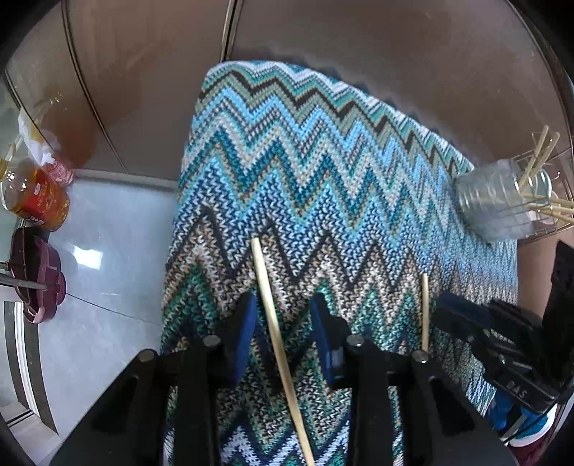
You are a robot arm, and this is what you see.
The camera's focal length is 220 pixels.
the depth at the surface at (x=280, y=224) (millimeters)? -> 140
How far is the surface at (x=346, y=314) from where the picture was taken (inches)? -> 5.5
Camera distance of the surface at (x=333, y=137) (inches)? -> 6.8
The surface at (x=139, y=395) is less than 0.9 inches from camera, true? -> Nope
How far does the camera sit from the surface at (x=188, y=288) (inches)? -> 4.2
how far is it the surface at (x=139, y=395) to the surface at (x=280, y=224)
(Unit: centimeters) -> 11.9
